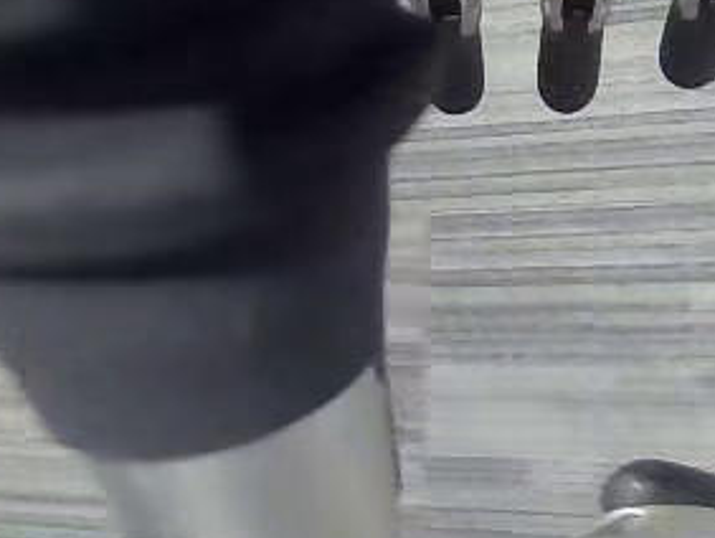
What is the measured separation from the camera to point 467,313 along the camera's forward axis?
0.62 meters

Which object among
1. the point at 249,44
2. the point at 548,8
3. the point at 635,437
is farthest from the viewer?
the point at 635,437

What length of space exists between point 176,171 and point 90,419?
0.061ft

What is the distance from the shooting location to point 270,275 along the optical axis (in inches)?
2.06

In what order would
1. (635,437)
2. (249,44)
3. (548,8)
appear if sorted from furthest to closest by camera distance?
(635,437), (548,8), (249,44)

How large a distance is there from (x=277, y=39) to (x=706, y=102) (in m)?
0.58

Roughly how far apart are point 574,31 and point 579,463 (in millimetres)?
464

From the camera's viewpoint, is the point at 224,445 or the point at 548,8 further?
the point at 548,8

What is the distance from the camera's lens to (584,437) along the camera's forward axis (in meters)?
0.56

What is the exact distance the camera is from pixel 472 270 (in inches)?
24.70

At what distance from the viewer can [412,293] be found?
25.63 inches

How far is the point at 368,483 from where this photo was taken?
0.06m

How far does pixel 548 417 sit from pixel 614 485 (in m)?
0.07

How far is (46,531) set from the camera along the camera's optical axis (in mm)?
796

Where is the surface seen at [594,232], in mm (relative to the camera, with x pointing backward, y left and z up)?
(-582, -186, 30)

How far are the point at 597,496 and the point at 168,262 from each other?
0.56m

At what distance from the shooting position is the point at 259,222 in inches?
1.99

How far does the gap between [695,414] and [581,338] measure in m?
0.10

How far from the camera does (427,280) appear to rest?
64.6 cm

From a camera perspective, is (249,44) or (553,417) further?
(553,417)

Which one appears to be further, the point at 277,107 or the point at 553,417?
the point at 553,417

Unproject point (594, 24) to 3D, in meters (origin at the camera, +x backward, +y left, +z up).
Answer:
(-0.158, -0.050, 0.052)

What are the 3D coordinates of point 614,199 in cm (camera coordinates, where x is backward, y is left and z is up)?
(-57.8, -20.1, 5.6)
